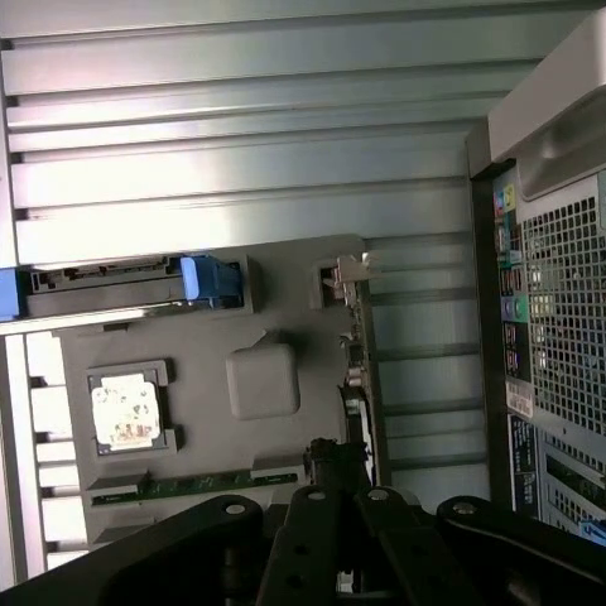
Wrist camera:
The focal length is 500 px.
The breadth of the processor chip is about 4.3 centimeters.
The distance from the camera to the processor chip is 33.4 centimeters.
